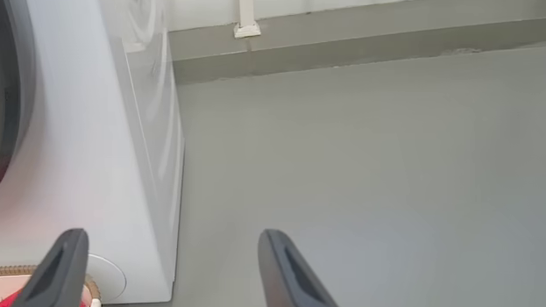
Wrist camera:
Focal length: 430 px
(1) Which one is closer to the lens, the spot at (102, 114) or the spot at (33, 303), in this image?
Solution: spot at (33, 303)
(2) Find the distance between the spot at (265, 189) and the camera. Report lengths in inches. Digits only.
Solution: 31.3
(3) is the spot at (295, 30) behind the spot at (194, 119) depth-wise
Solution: Yes.
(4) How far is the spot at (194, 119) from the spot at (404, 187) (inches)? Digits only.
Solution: 19.0
